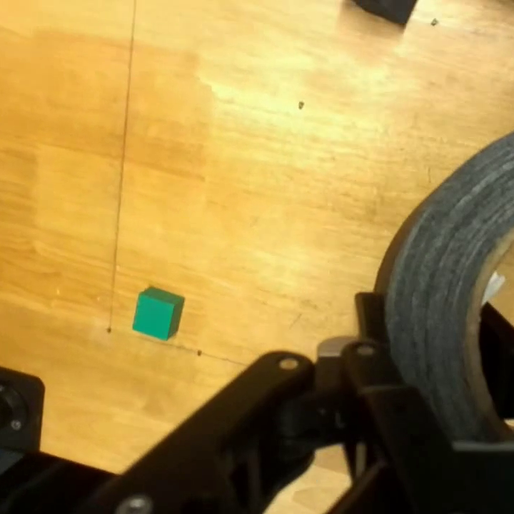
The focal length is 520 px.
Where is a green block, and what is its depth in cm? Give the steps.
Position in the image: (155, 314)
Edge pixels: (152, 337), (163, 290)
Span in the image = √((163 - 152)² + (337 - 290)²) = 48 px
Physical span ≈ 4.0 cm
Distance from the camera = focal length · physical span / span in the image = 520 · 4.0 / 48 = 43.3 cm
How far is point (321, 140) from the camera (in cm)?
40.5
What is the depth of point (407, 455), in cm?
8.5
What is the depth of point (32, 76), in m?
0.428
